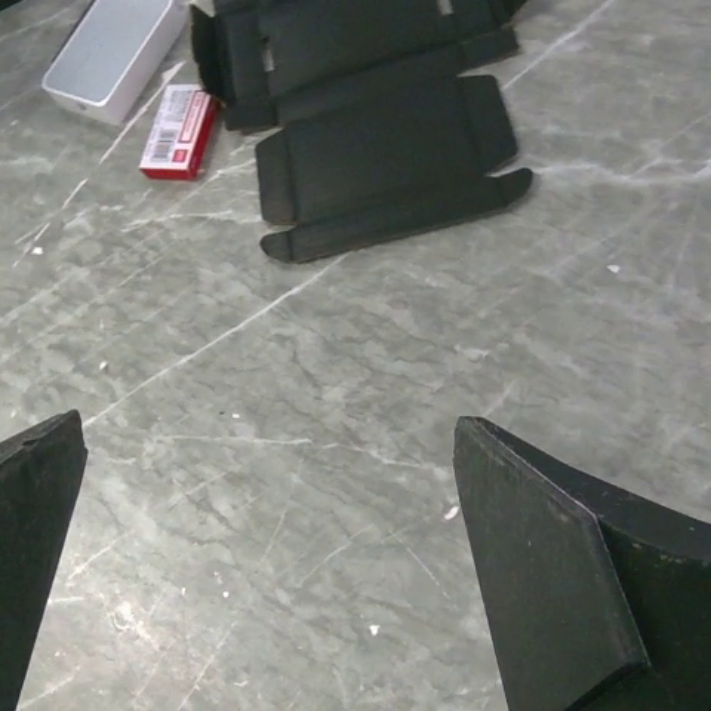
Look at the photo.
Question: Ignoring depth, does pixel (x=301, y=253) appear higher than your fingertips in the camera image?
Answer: Yes

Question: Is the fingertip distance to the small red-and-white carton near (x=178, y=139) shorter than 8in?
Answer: No

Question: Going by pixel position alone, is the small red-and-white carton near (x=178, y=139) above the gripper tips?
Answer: Yes

